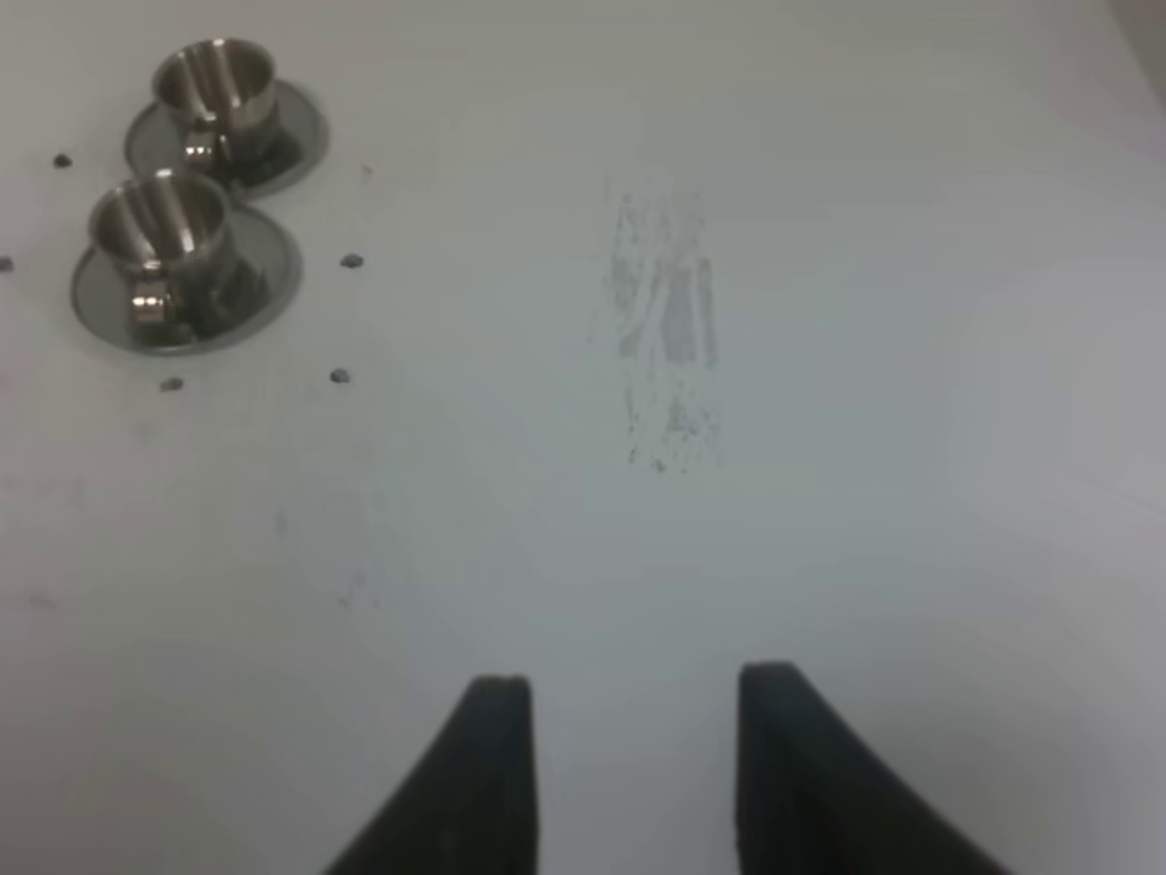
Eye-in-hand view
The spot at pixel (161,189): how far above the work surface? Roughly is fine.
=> It's 36 millimetres up.
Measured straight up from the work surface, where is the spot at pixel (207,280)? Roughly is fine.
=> Its height is 22 millimetres.
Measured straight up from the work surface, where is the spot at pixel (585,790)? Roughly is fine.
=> Its height is 0 millimetres.
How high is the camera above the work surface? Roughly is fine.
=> It's 339 millimetres up.
